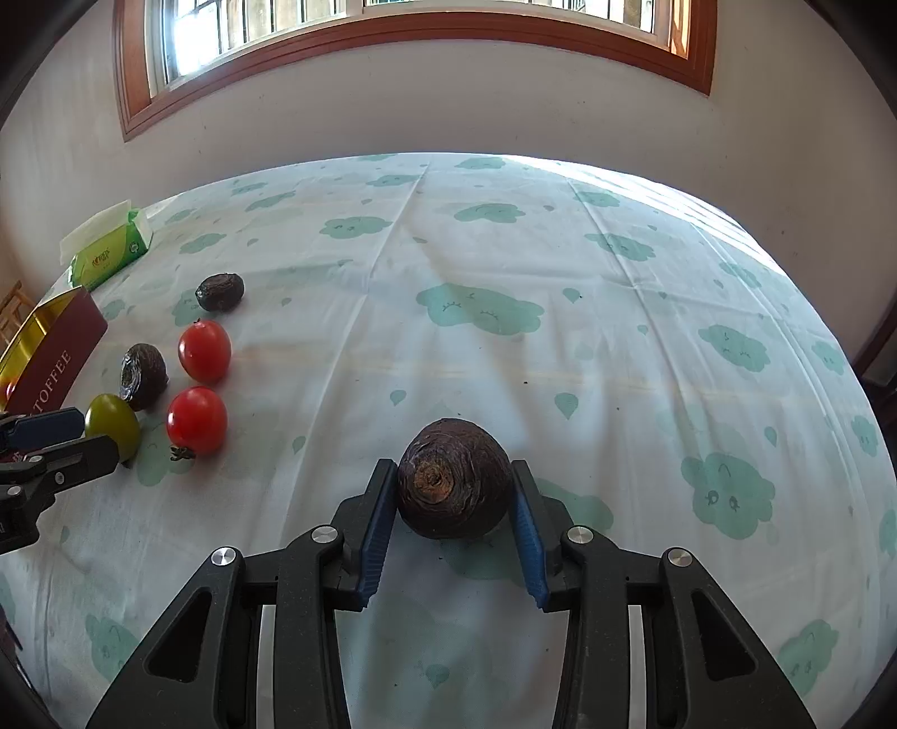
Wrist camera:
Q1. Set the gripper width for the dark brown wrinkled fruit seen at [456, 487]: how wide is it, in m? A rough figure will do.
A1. 0.04 meters

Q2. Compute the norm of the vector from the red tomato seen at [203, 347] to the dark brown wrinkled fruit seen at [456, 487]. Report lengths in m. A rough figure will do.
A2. 0.14 meters

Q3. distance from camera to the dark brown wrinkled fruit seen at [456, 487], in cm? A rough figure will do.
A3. 10 centimeters

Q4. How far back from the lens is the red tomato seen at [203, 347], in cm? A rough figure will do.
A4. 14 centimeters

